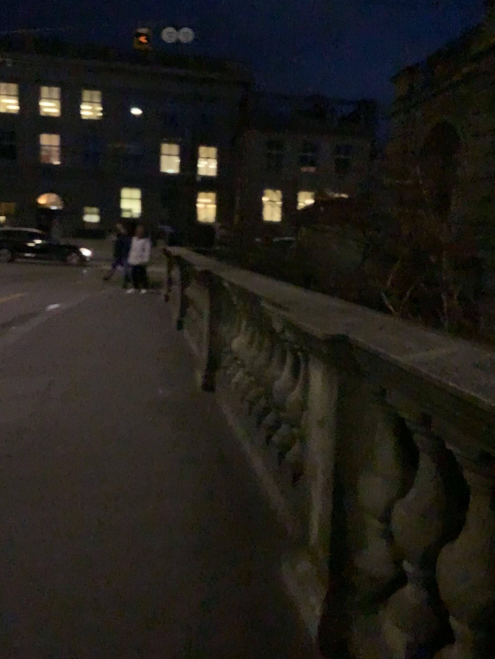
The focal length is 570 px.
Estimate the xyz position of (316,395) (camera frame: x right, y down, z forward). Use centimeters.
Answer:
(23, 22, 187)

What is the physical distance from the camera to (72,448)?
137 inches

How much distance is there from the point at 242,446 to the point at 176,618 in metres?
1.52

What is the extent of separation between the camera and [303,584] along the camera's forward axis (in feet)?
6.74

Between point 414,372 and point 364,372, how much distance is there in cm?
44

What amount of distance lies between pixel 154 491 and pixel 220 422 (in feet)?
3.83

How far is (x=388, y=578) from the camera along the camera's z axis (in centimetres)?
177

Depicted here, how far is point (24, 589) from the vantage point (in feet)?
6.93

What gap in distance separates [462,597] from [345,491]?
579mm

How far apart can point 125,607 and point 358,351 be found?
124cm

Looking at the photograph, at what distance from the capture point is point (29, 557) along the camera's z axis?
2308mm

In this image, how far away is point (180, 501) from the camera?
2815mm

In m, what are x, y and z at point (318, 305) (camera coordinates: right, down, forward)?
(0.26, -0.09, 2.08)

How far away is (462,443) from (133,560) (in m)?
1.54

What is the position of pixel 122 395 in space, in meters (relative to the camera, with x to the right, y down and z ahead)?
(-1.00, 0.54, 4.59)

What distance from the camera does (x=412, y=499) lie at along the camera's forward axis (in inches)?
61.1

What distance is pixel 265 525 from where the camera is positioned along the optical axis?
2598 mm

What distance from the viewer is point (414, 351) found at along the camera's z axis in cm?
138
